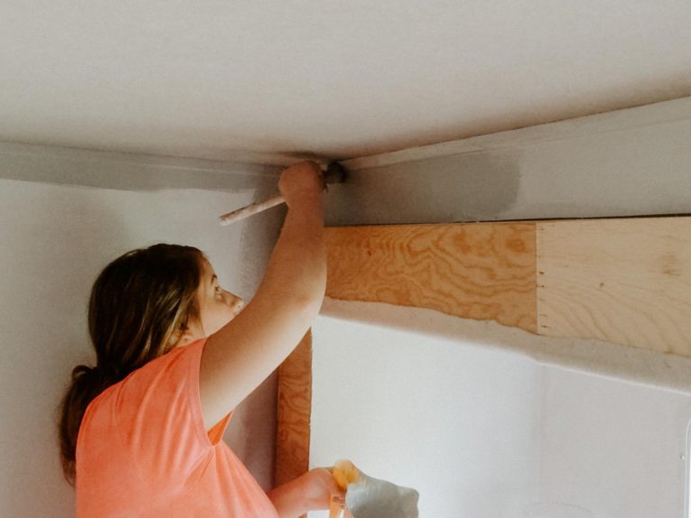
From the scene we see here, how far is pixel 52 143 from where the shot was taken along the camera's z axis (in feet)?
4.74

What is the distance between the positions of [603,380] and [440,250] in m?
1.72

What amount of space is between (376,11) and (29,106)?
77cm

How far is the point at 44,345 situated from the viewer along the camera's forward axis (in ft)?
4.89

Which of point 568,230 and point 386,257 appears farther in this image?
point 386,257

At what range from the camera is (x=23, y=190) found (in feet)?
4.74

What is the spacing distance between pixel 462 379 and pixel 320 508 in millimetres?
1033

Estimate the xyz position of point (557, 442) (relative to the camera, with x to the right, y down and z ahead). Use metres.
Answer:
(1.04, 0.90, 2.70)

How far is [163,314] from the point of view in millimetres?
1290

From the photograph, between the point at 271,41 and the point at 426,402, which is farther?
the point at 426,402

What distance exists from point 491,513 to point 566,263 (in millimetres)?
2121

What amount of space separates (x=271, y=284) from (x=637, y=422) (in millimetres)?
1919

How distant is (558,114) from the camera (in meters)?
1.00

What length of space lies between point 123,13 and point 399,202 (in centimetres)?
95

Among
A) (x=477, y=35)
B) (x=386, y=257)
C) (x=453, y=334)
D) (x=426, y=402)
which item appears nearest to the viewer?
(x=477, y=35)

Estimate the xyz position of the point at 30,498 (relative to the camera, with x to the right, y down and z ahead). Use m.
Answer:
(-0.84, 0.64, 1.47)

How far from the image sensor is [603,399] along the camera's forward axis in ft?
8.17

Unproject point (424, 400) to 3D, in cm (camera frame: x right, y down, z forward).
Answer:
(33, 58, 228)

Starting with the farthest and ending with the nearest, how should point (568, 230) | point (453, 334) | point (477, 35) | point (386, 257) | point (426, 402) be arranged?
point (426, 402) → point (386, 257) → point (453, 334) → point (568, 230) → point (477, 35)

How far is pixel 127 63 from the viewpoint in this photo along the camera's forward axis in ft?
2.51

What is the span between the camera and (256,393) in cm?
183

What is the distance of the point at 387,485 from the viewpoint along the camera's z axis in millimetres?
1727

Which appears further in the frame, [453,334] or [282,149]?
[282,149]
